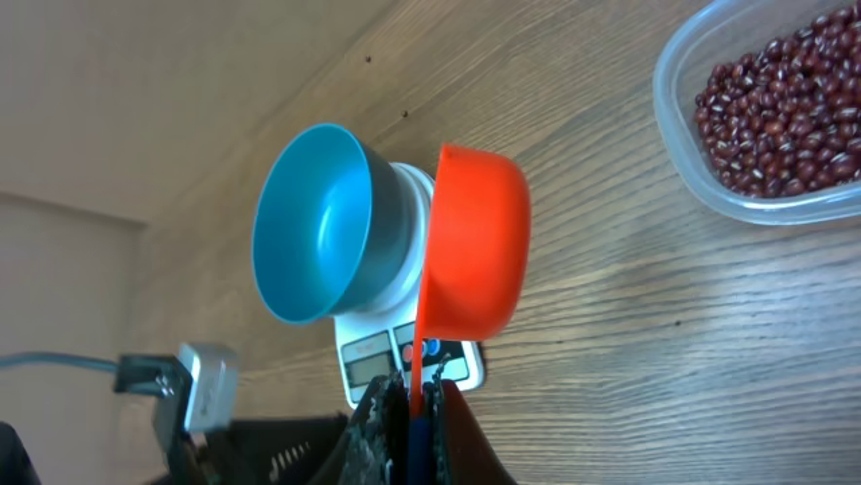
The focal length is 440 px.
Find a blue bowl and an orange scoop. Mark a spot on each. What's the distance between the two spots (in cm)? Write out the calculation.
Blue bowl: pixel (330, 237), depth ≈ 43.3 cm
Orange scoop: pixel (474, 270), depth ≈ 11.5 cm
Offset across the image ≈ 10.9 cm
Depth offset = 43.3 − 11.5 = 31.8 cm
Total distance = √(offset across the image² + depth offset²) = √(10.9² + 31.8²) = 33.6 cm
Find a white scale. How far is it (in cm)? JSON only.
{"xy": [378, 350], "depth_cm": 39.2}
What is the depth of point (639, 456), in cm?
26.3
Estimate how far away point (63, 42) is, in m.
0.503
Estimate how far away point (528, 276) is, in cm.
33.3
